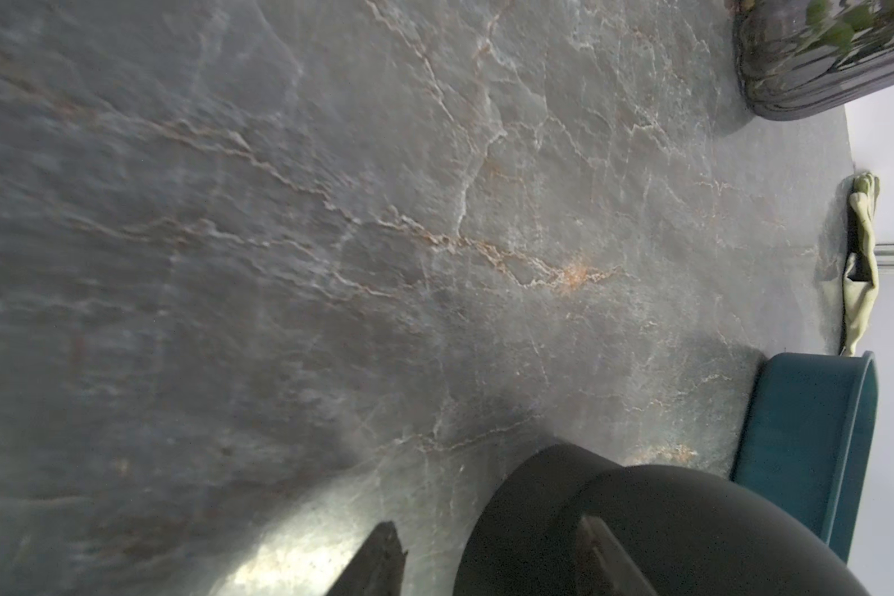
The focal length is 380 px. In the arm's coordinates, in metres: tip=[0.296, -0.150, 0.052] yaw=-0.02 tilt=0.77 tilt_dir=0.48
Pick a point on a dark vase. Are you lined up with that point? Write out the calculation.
Dark vase: pixel (822, 49)
Spot straight below the gripper: (408, 484)
Gap right in the image ≈ 0.241 m
Gap up in the image ≈ 0.181 m
Image right, in the arm's axes = (cos(yaw), sin(yaw)) = (cos(-0.02), sin(-0.02)) = (1.000, -0.020)
Image up, in the arm's axes = (-sin(yaw), cos(yaw)) = (0.020, 1.000)
Move = gap right × image right + gap up × image up = 0.241 × (1.000, -0.020) + 0.181 × (0.020, 1.000) = (0.245, 0.176) m
Goal = tip + move = (0.296, -0.150) + (0.245, 0.176) = (0.541, 0.026) m
Distance to move = √(0.245² + 0.176²) = 0.302 m
Lined up (within 0.02 m)? 0.302 ≥ 0.02, so no
